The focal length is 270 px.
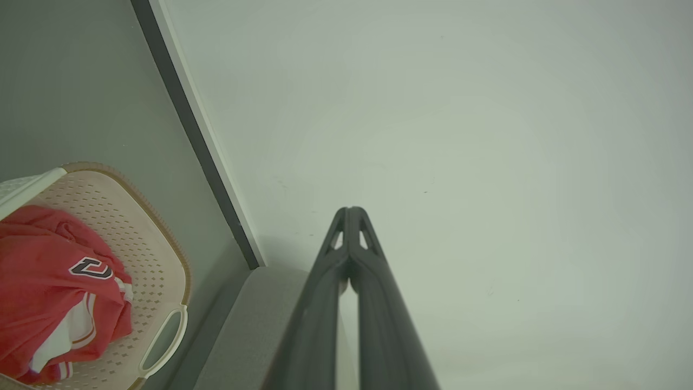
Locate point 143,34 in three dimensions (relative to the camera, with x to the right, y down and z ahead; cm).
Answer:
(-41.0, -35.1, 50.1)

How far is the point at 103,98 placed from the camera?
17.25 inches

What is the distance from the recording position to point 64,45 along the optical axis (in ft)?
1.211

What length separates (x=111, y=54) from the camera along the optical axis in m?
0.444

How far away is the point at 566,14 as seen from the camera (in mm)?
439

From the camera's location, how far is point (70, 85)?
0.385 metres

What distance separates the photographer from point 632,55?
17.57 inches

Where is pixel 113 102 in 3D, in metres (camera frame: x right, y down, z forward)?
(-0.425, -0.194, 0.457)

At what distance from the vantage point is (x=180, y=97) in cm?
59.0

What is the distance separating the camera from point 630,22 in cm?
42.5

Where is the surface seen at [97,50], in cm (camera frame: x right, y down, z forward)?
(-42.8, -27.2, 41.9)

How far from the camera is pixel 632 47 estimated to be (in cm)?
44.1
